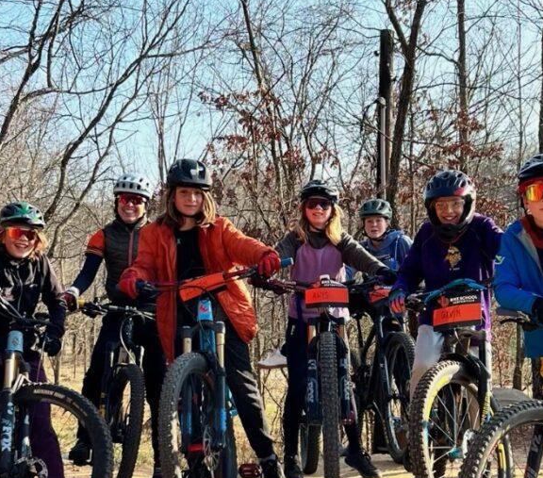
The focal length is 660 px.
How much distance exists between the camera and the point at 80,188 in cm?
1602

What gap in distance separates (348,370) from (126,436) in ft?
4.92

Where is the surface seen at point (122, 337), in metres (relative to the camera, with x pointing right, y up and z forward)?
(-1.02, -0.68, 4.51)

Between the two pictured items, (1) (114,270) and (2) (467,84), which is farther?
(2) (467,84)

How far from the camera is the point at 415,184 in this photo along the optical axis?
1182cm

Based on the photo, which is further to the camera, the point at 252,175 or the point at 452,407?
the point at 252,175

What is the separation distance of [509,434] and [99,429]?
1975 millimetres

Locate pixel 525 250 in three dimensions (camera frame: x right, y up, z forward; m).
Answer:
(1.29, -0.06, 3.33)

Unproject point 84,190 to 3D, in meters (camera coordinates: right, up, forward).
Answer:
(-3.75, 0.94, 13.44)

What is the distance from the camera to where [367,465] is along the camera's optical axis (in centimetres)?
454

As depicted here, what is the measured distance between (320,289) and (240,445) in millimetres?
4711

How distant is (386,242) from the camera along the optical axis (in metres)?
5.65

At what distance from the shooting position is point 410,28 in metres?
9.87

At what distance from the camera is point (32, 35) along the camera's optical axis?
9.94 metres

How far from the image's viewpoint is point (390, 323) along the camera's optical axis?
4.86 metres

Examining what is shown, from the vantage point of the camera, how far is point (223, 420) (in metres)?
3.60

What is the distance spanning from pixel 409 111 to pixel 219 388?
33.3 feet

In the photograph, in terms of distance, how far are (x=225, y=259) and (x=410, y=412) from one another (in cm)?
151

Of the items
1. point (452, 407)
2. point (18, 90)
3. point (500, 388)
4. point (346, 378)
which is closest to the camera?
point (452, 407)

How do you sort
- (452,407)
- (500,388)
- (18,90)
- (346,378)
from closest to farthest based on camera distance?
(452,407)
(346,378)
(500,388)
(18,90)

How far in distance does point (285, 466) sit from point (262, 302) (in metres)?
9.74

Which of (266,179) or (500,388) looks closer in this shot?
(500,388)

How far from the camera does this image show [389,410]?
15.4 feet
